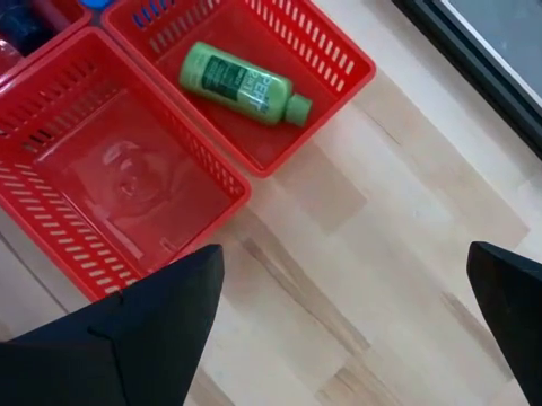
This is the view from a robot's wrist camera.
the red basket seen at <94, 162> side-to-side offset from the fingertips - 179 millimeters to the left
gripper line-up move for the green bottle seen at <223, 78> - 81 millimeters to the left, then 46 millimeters up
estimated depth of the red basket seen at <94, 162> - 273 millimeters
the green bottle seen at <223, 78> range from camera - 265 millimeters
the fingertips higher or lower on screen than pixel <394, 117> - lower
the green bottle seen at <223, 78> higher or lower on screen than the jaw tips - higher
